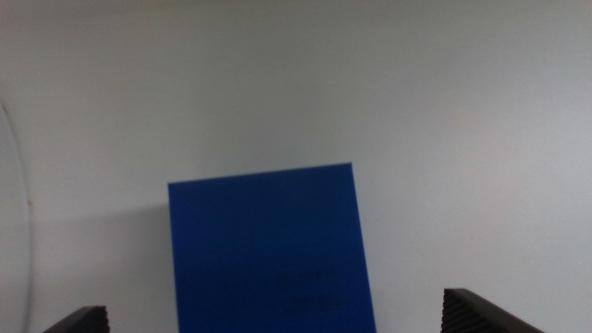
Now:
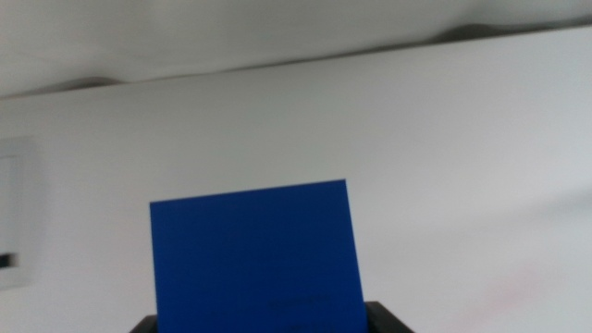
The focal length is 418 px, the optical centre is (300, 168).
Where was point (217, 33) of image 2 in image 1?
out of view
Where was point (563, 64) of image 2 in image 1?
out of view
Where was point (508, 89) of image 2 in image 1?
out of view
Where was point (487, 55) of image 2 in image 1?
out of view
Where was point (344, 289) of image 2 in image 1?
on the gripper
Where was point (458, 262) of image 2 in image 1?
out of view
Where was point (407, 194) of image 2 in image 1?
out of view
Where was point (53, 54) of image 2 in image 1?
out of view
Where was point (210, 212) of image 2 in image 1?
on the gripper
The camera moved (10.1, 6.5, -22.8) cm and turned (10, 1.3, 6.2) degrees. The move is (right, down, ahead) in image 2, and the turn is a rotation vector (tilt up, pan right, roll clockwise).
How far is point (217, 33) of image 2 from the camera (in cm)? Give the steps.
Same point in image 1: out of view, so can't triangulate
Depth by eye ≈ 32.5 cm
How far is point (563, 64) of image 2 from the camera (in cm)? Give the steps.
Same point in image 1: out of view, so can't triangulate
Depth by eye ≈ 36.9 cm
